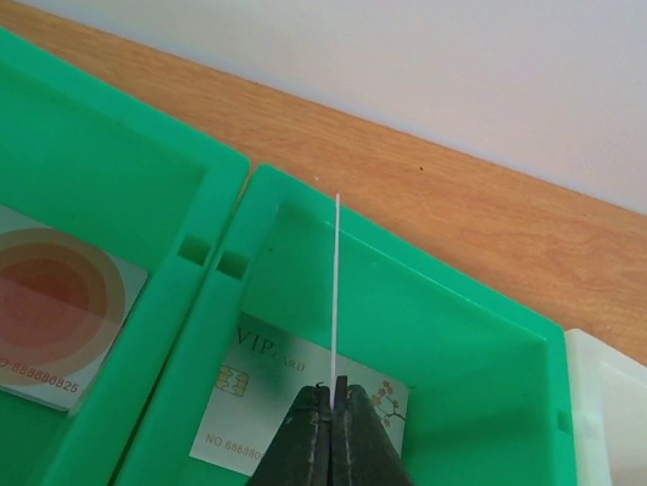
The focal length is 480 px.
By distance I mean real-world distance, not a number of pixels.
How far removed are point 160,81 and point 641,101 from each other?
11.38 inches

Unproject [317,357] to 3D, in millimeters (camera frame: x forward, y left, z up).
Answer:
(198, 2, -48)

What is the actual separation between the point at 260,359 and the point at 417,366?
0.065 m

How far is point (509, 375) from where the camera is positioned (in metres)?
0.166

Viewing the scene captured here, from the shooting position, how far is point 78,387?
154 millimetres

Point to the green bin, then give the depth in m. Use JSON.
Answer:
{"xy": [468, 358], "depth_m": 0.180}

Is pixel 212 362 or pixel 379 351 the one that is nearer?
pixel 212 362

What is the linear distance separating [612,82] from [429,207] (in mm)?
134

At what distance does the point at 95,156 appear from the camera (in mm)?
142

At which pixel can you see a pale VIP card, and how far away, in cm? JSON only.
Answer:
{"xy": [241, 395], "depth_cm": 17.7}

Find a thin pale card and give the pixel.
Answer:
[336,285]

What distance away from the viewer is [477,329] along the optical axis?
0.166 m

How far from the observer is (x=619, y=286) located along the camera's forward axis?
0.343 meters

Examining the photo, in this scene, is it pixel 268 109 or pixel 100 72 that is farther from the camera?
pixel 268 109

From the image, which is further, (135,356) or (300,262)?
(300,262)

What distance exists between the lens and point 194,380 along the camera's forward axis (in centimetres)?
10.0

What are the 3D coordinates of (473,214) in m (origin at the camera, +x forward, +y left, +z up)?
(0.302, -0.095, 0.018)

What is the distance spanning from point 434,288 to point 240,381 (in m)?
0.081

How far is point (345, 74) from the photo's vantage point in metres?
0.268

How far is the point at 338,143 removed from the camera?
273 millimetres
